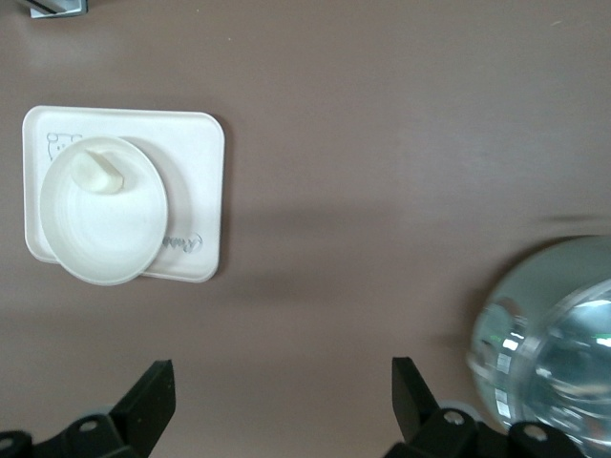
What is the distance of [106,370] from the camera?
55.6 centimetres

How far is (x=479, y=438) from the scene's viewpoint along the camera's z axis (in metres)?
0.10

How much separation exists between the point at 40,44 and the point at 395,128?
508 millimetres

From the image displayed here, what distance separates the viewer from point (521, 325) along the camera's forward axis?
32.1 centimetres

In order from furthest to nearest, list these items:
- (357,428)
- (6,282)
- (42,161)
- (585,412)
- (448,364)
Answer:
1. (6,282)
2. (42,161)
3. (357,428)
4. (448,364)
5. (585,412)

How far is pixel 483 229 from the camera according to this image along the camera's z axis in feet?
1.41

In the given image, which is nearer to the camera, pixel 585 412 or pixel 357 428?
pixel 585 412

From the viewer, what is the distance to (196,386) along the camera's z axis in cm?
52.9

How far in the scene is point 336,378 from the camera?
486 mm

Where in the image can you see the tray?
[196, 161]

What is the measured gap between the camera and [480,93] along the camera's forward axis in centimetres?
41.3

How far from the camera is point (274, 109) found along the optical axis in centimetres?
46.2

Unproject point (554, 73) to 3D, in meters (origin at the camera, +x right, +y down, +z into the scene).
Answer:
(0.268, -0.170, 0.397)

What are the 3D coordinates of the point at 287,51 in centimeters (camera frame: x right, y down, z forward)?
(-2.5, -22.0, 45.0)

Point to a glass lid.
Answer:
(544,334)

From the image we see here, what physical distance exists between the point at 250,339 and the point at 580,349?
37.9 centimetres

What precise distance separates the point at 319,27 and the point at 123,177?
12.83 inches

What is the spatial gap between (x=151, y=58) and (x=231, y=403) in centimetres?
48.5

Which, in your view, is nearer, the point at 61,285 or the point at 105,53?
the point at 105,53
